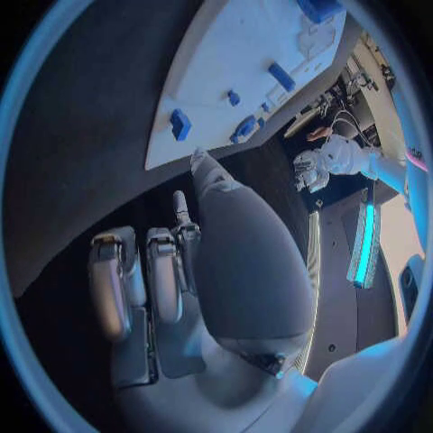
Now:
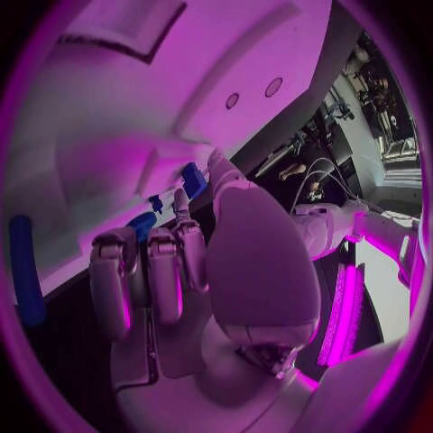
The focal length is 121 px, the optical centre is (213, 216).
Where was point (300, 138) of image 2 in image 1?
[327, 100]
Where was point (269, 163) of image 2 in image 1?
[297, 123]
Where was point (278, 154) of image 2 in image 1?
[305, 115]
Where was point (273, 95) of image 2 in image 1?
[317, 69]
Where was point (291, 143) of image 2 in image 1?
[318, 105]
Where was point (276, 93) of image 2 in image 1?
[318, 68]
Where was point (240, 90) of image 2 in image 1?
[309, 67]
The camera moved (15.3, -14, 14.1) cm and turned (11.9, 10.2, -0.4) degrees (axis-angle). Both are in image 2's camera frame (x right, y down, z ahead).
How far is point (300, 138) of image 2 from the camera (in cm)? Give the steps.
In image 1: (327, 100)
Lens distortion: too large to triangulate
Estimated depth: about 90.6 cm
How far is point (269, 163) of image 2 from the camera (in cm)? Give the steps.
In image 1: (297, 123)
Lens distortion: too large to triangulate
Estimated depth: about 145.8 cm
